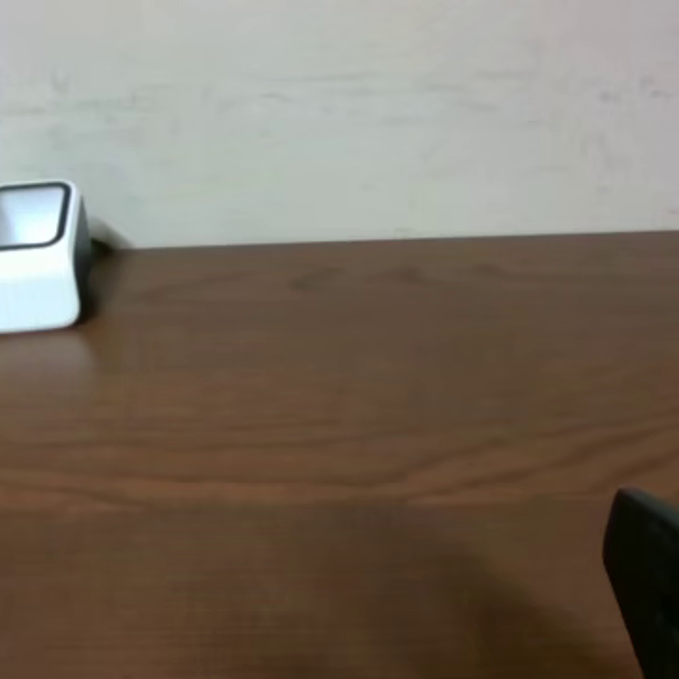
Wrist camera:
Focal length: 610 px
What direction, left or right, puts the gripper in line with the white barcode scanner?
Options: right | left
left
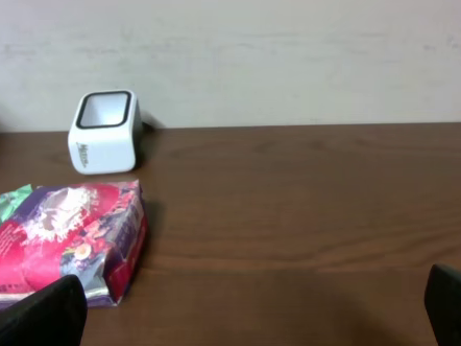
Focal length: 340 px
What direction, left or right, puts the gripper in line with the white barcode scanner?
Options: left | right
left
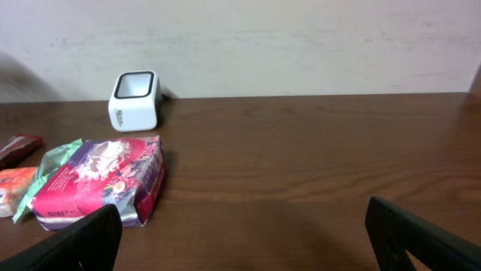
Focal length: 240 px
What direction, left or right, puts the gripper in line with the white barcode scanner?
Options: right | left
left
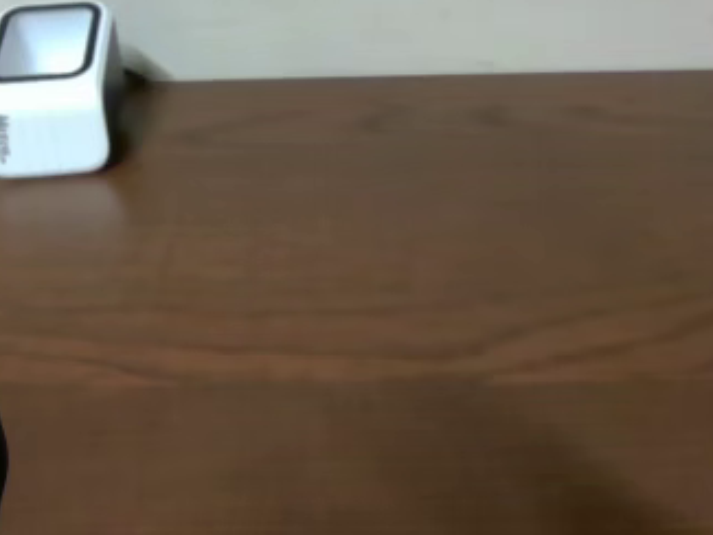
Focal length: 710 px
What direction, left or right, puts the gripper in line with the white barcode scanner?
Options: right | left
left
